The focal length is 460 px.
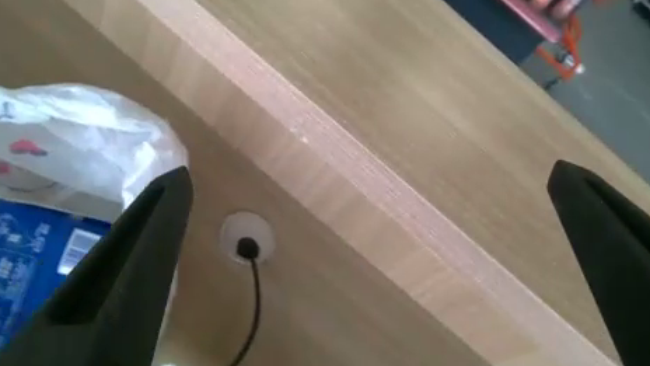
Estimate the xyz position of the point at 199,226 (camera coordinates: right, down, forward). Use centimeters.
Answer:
(-13.1, 4.6, 48.4)

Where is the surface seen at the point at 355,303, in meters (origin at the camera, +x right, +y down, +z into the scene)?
(0.035, 0.137, 0.515)

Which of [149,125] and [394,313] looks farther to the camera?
[394,313]

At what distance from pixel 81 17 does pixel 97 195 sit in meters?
0.24

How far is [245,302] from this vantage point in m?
0.46

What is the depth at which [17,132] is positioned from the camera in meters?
0.39

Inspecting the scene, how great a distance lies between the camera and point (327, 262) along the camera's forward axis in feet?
1.72

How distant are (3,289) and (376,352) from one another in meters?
0.35

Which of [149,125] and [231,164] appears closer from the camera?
[149,125]

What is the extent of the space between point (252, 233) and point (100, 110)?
20.5 cm

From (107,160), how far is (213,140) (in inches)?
6.10

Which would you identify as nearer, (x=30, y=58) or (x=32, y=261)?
(x=32, y=261)

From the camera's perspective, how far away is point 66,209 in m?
0.42

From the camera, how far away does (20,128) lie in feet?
1.24

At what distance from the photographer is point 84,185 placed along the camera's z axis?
0.41 meters

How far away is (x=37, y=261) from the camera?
351mm

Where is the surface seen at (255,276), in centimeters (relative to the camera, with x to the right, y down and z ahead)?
(-7.2, 9.9, 47.9)

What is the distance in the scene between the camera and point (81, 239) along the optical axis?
37.6cm

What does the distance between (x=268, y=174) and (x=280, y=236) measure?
71mm

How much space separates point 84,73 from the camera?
19.76 inches

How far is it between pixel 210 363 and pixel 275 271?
11.7 centimetres
